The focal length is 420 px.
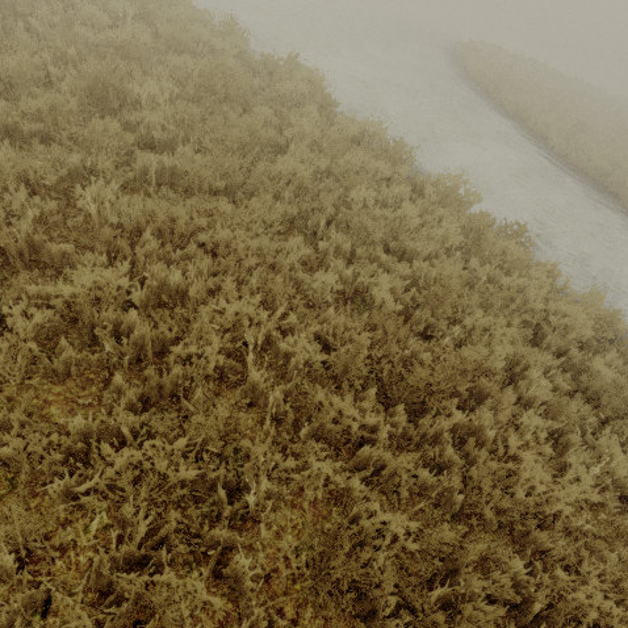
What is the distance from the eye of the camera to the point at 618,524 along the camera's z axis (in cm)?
399

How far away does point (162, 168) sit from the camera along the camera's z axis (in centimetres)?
539

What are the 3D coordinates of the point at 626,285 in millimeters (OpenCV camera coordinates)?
(6584, -584, 8526)

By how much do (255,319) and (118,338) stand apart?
1165 millimetres

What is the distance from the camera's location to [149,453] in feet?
8.00

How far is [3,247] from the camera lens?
3831mm

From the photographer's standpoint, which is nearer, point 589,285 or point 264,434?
point 264,434

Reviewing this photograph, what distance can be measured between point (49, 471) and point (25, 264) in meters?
1.99

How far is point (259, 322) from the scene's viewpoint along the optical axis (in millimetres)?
4297

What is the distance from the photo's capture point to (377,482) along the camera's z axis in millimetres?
3453

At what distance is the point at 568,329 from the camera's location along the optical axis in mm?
5514

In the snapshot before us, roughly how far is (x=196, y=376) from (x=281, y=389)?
741 millimetres

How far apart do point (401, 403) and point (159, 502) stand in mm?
2302

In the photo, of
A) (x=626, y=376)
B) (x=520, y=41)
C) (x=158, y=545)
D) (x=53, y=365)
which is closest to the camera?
(x=158, y=545)

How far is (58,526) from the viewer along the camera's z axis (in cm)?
267

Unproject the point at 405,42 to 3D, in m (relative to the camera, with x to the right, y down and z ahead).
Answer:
(4.06, -11.92, 18.62)

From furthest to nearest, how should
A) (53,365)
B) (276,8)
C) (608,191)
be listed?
(276,8)
(608,191)
(53,365)

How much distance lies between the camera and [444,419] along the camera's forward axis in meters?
4.01

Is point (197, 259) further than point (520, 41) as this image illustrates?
No

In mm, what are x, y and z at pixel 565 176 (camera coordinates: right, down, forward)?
(7689, -4168, 12518)
